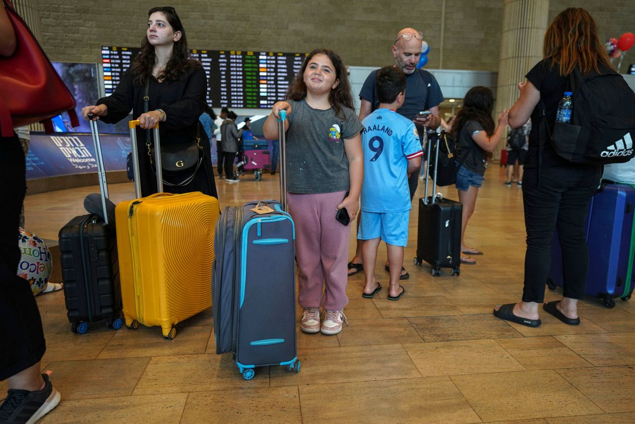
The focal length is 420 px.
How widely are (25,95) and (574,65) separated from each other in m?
2.33

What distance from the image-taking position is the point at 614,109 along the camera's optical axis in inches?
81.0

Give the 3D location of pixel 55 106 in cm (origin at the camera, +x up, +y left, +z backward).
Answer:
(35, 87, -141)

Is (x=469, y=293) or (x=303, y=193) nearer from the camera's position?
(x=303, y=193)

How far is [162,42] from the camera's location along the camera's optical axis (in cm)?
226

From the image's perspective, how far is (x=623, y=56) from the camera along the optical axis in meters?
17.5

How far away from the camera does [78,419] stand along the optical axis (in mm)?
1522

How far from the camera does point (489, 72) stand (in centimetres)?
1525

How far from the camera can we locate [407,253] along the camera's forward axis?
392 centimetres

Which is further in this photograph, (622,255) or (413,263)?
(413,263)

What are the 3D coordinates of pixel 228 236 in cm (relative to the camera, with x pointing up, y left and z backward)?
(-10, 35, -170)

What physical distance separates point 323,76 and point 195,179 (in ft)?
3.24

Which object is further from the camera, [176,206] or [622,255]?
[622,255]

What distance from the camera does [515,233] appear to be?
15.6ft

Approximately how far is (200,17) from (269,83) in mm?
4149

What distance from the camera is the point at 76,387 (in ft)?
5.68

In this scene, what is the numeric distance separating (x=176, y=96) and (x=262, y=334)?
1.38 m

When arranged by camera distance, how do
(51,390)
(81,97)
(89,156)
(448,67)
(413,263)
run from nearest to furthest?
(51,390) → (413,263) → (89,156) → (81,97) → (448,67)

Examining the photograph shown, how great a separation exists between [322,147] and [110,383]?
139cm

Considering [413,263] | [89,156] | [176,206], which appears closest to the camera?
[176,206]

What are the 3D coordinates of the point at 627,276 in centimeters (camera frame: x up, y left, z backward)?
(-40, -191, -262)

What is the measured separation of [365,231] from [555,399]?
54.9 inches

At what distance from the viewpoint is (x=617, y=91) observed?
2.08 m
